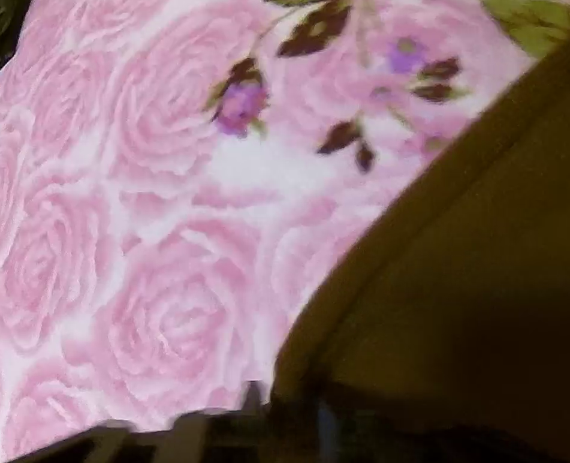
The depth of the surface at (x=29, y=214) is 29.5 centimeters.
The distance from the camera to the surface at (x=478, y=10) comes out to 18.4 centimeters.
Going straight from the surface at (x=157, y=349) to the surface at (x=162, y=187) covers 8.4 centimeters.
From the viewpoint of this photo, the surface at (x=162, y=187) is 23.0 centimeters away.
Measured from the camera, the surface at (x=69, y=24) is 35.5 centimeters away.
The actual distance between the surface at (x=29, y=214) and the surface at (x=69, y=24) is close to 19.3 centimeters.
